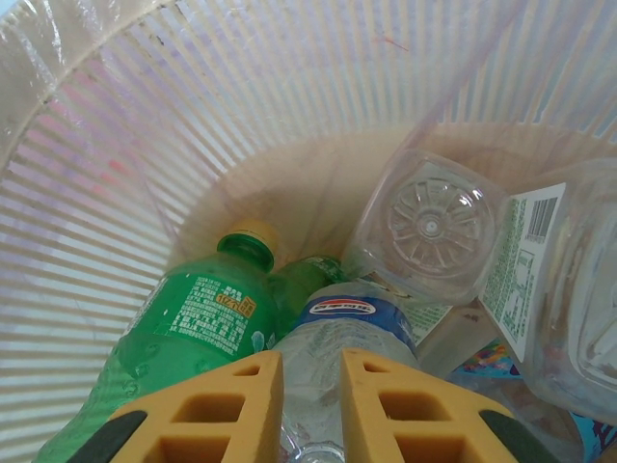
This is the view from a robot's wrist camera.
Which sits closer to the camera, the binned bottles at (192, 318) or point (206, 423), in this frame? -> Going with point (206, 423).
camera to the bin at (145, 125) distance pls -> About 0.146 meters from the camera.
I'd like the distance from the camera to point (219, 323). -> Somewhere near 0.146 meters.
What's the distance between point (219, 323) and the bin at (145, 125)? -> That's roughly 0.081 meters.
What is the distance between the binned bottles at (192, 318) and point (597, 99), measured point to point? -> Looks like 0.171 meters.
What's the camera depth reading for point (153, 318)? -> Close to 0.148 meters.
